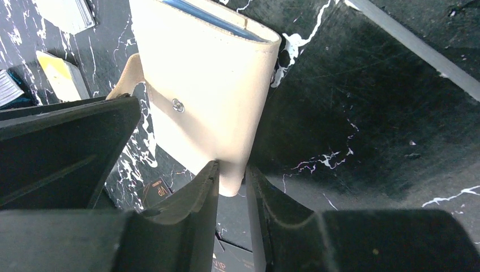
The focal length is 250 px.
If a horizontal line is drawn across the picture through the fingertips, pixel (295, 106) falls above it.
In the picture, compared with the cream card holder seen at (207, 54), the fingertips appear lower.
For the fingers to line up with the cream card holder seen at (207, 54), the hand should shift 1 centimeter left.
